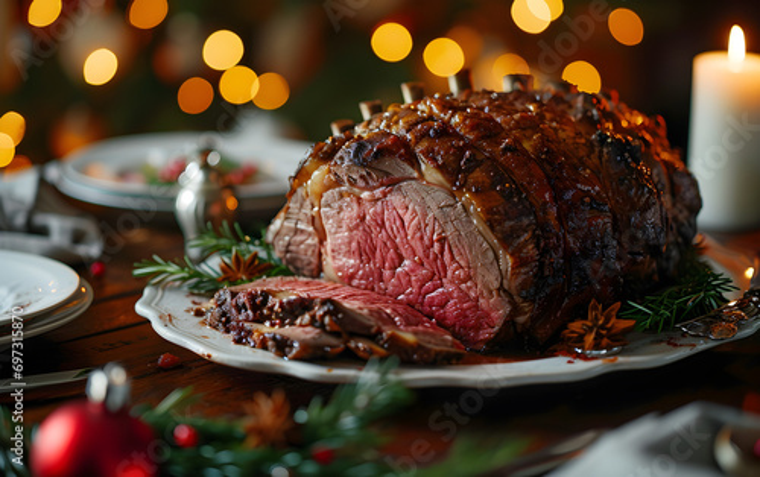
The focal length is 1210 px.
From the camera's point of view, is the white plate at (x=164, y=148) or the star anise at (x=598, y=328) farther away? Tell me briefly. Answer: It's the white plate.
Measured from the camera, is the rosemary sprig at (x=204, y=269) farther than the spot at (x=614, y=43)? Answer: no
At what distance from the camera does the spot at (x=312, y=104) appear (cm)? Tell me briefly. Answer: 149.1 cm from the camera.
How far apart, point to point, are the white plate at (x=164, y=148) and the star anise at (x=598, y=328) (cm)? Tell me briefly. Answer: About 62.5 cm.
